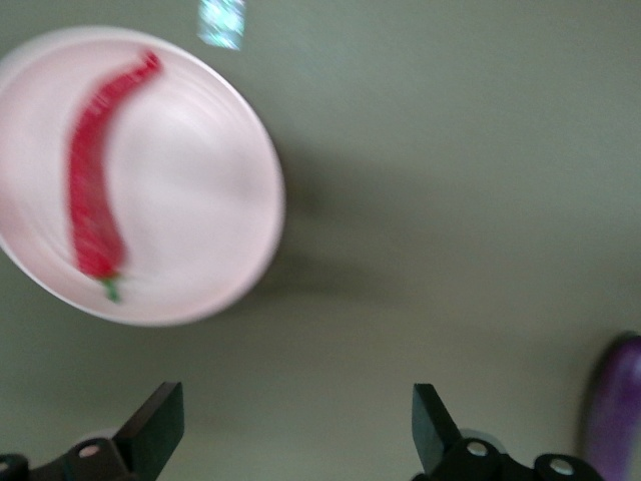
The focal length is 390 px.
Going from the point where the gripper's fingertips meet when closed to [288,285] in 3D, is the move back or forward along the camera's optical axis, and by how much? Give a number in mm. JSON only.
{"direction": "forward", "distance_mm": 154}

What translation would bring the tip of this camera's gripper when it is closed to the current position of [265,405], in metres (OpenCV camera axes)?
(-0.043, 0.086, 0.193)

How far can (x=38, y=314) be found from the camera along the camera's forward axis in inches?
12.30

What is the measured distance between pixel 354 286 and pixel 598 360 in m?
0.251

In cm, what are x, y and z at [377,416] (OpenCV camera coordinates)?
(5.1, 16.4, 37.0)

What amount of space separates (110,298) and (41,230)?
6.7 centimetres

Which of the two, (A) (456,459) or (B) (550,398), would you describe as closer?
(A) (456,459)

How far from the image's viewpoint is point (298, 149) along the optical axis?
282mm

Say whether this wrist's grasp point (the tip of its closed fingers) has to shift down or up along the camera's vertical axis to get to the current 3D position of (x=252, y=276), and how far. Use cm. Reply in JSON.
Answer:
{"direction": "up", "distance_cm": 3.9}

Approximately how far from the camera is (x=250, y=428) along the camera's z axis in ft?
1.196

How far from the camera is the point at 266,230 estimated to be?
0.280 m

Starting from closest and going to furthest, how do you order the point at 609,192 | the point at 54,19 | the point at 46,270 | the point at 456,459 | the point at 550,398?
the point at 456,459, the point at 54,19, the point at 46,270, the point at 609,192, the point at 550,398

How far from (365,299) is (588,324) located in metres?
0.209

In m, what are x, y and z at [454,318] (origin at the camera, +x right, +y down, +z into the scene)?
(0.114, 0.064, 0.339)

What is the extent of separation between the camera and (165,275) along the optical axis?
0.299 metres

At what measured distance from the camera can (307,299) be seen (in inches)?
12.73

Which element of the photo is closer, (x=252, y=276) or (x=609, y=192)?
(x=252, y=276)

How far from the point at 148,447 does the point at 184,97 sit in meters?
0.216

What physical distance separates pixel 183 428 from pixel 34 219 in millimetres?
214

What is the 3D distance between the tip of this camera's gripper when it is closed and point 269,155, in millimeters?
157

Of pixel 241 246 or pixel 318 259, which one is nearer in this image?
pixel 241 246

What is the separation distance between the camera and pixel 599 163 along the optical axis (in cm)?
30.0

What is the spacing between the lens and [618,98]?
285 mm

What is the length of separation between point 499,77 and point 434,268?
15.0 cm

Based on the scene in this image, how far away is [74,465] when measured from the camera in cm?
9.7

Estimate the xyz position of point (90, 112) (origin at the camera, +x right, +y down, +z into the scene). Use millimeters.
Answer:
(-156, -88, 258)

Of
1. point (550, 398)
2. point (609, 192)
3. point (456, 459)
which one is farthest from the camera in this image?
point (550, 398)
